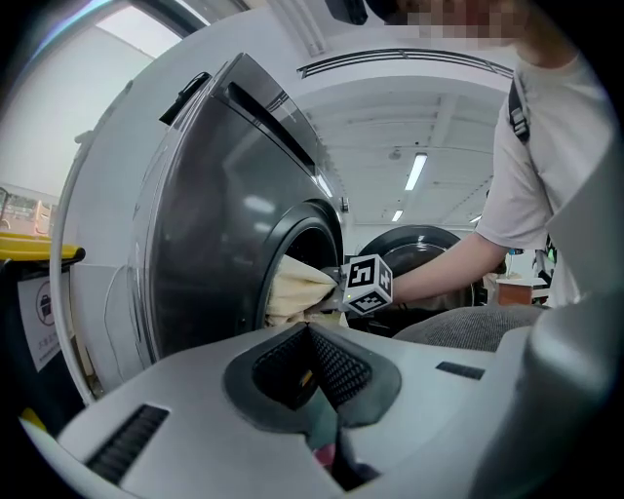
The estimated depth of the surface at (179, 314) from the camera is 8 centimetres.
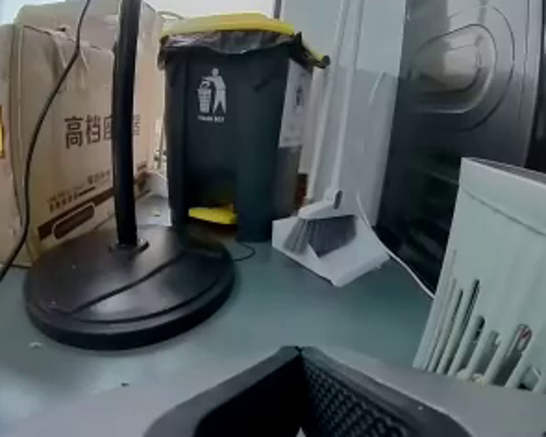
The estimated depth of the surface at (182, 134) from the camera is 69 centimetres.
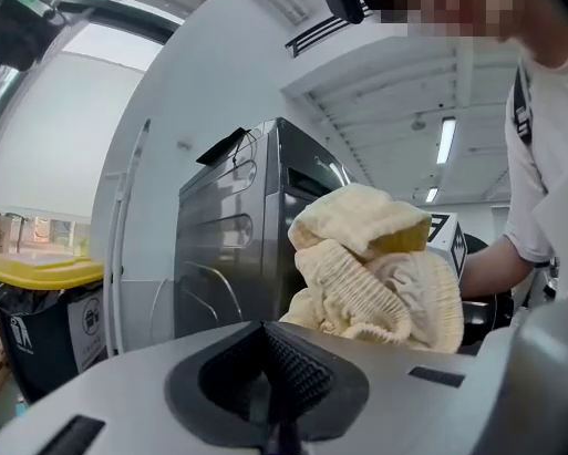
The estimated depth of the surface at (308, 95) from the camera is 172 centimetres.
